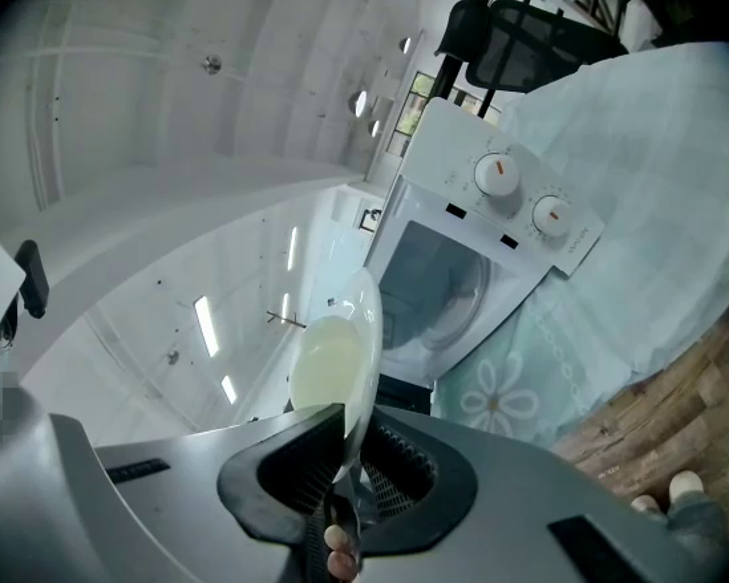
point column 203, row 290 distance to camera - 310.9 cm
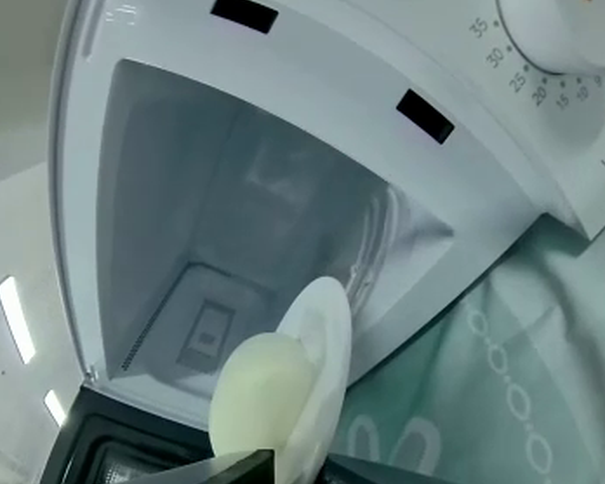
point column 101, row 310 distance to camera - 16.8 cm
